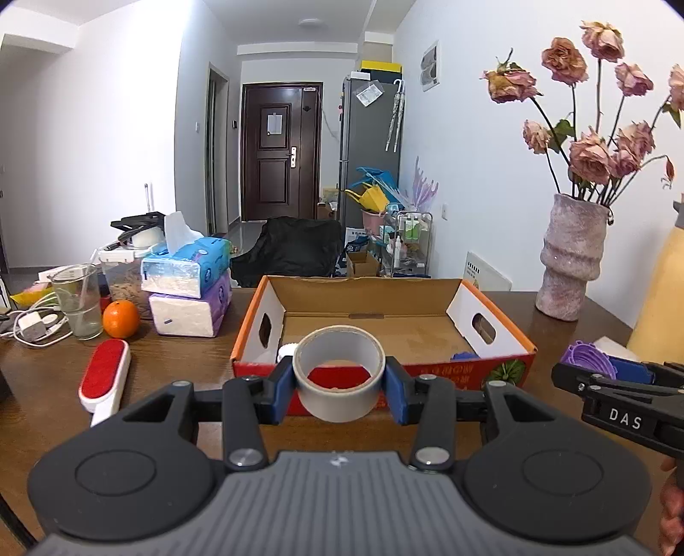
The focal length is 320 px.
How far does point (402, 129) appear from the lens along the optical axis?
274.3 cm

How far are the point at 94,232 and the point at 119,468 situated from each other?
11.027 ft

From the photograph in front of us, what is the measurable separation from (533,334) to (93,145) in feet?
11.030

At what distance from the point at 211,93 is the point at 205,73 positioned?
48.4 centimetres

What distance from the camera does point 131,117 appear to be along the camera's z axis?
2053 mm

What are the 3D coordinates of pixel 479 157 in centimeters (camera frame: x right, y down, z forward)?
(68.5, -63.5, 139.1)

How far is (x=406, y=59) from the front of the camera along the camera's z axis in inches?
96.64

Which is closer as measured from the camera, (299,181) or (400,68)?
(400,68)

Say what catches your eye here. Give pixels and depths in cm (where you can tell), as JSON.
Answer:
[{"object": "tape roll", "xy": [340, 372], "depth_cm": 29.2}, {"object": "yellow flask", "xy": [663, 308]}]

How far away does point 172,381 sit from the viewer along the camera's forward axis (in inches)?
13.70

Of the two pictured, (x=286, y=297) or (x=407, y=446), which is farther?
(x=286, y=297)

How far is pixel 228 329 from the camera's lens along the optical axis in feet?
1.558

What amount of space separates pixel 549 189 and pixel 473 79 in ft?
2.824

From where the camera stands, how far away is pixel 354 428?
0.306 metres

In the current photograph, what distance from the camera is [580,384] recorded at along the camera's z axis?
15.9 cm

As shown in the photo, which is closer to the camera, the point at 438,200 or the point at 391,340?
the point at 391,340

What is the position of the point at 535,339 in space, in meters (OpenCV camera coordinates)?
(0.333, 0.093, 0.470)

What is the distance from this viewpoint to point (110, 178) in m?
2.230
